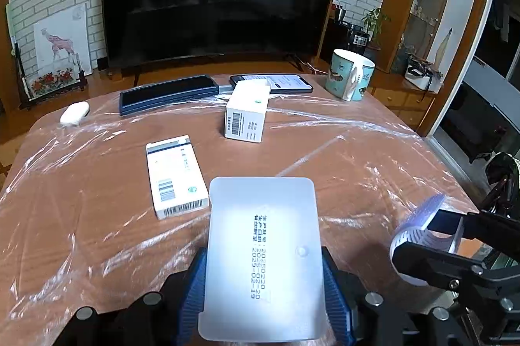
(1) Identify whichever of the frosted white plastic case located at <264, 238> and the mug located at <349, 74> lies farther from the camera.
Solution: mug
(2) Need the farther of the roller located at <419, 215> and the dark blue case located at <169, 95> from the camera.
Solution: dark blue case
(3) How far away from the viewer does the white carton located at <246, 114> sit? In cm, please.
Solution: 26
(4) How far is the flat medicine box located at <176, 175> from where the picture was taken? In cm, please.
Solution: 22
